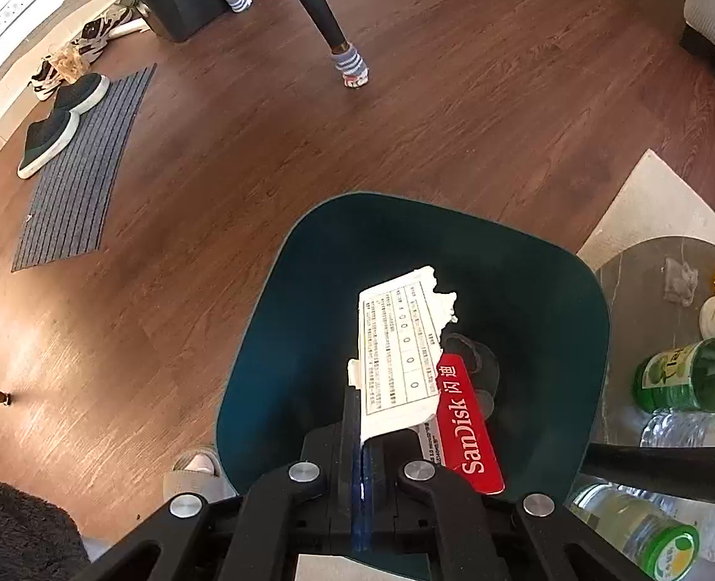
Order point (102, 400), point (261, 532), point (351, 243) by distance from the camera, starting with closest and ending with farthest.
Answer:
point (261, 532) → point (351, 243) → point (102, 400)

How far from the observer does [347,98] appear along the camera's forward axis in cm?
64.1

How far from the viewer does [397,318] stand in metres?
0.129

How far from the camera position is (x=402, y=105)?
0.616 m

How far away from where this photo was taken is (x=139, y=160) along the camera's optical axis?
69.6cm

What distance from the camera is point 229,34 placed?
783 millimetres

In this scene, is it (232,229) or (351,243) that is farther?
(232,229)

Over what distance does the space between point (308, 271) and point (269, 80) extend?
603 millimetres

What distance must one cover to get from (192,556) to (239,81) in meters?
0.853

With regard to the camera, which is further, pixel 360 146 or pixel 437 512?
pixel 360 146

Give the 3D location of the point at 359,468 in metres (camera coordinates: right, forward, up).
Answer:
(0.000, 0.087, -0.044)

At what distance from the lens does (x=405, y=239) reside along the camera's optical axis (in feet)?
0.956

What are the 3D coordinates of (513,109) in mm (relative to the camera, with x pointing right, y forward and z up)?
(274, 581, 319)

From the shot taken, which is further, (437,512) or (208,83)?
(208,83)

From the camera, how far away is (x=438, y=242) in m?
0.276

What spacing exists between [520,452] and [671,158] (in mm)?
632

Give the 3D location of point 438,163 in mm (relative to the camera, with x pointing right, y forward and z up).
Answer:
(127, 570, 199)

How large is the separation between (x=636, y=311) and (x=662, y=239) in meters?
0.104

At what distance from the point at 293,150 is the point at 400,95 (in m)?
0.216

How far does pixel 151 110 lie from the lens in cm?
74.3

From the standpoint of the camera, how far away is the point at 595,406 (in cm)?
18.3

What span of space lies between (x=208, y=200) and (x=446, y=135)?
42.2 centimetres

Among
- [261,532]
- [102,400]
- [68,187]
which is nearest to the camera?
[261,532]
